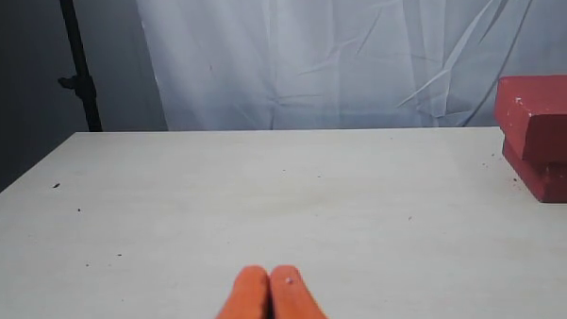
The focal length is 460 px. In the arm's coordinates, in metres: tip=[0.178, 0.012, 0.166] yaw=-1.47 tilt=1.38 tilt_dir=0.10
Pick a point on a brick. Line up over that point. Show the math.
Brick: at (533, 115)
Going straight down, the gripper lands: below the image
Gap right in the image ≈ 0.254 m
Gap up in the image ≈ 0.329 m
Image right, in the arm's axes = (cos(yaw), sin(yaw)) = (cos(-1.47), sin(-1.47)) = (0.101, -0.995)
Image up, in the arm's axes = (-sin(yaw), cos(yaw)) = (0.995, 0.101)
Move = gap right × image right + gap up × image up = 0.254 × (0.101, -0.995) + 0.329 × (0.995, 0.101) = (0.353, -0.220) m
New position = tip + move = (0.178, 0.012) + (0.353, -0.220) = (0.531, -0.208) m
Distance to move = √(0.353² + (-0.220)²) = 0.416 m
Lined up before moving (within 0.02 m)? 0.416 ≥ 0.02, so no
